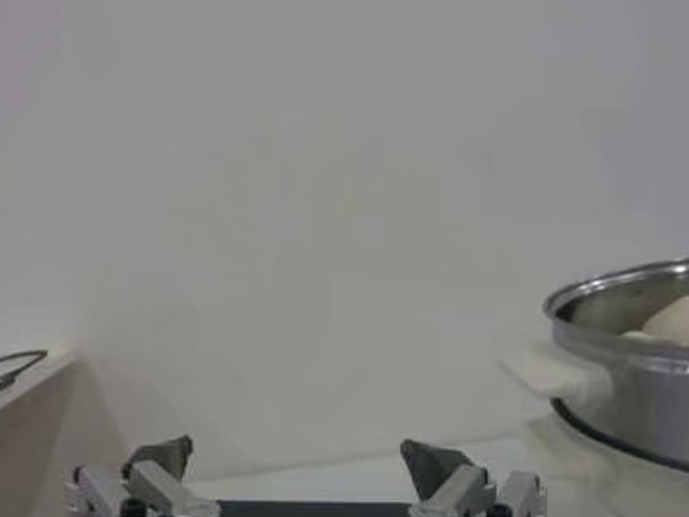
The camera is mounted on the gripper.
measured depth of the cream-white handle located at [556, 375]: 363 mm.
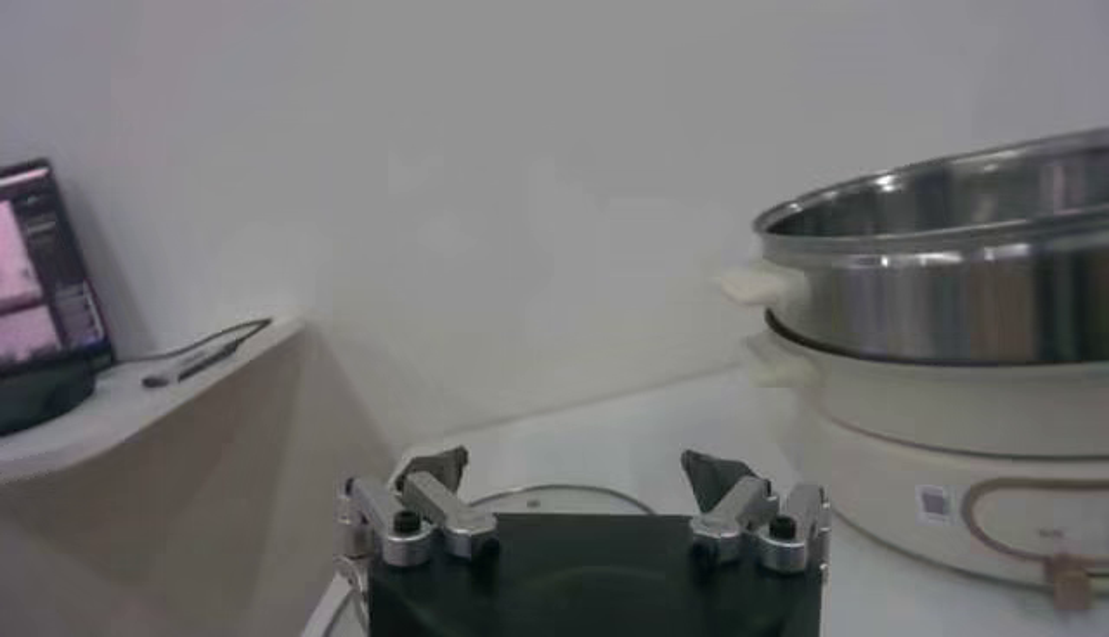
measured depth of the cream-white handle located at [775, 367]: 405 mm.
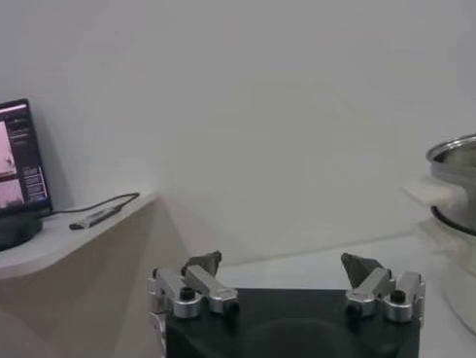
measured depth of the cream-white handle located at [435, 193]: 360 mm.
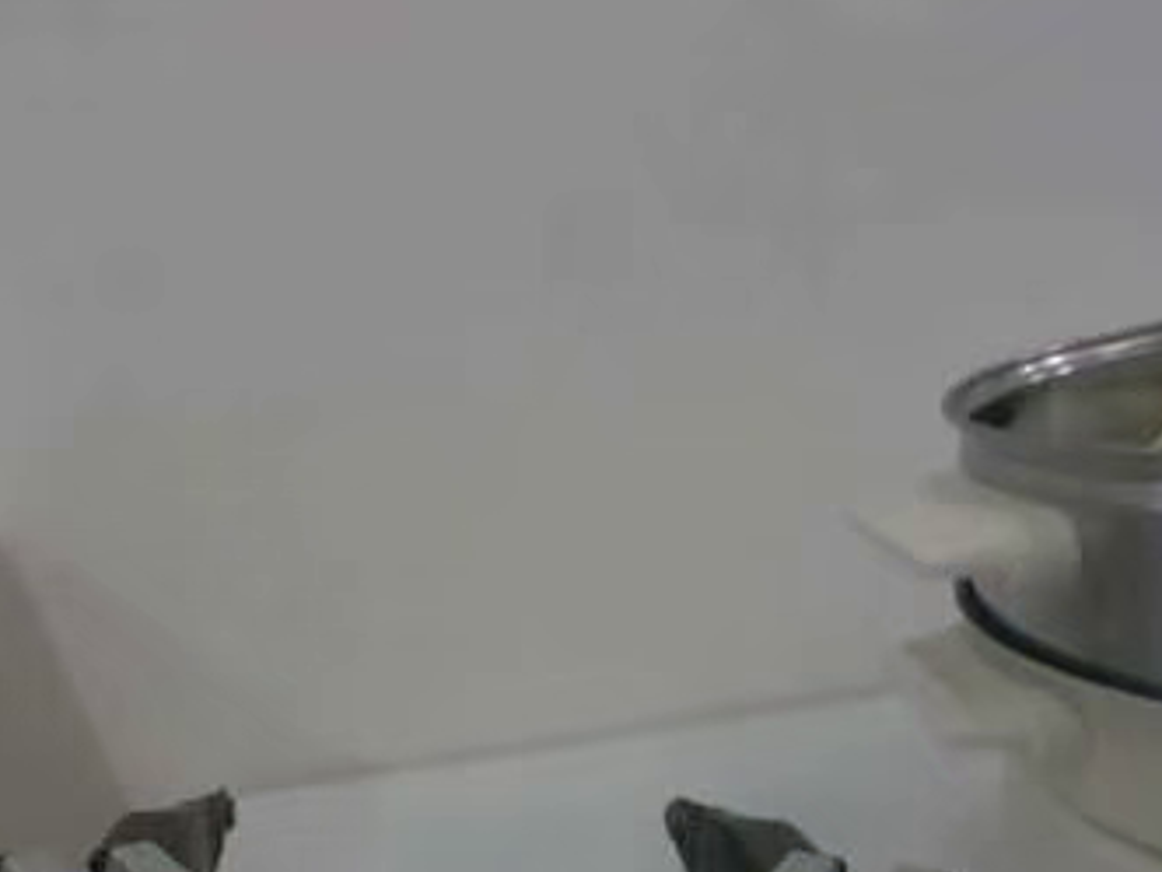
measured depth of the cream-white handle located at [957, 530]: 371 mm.
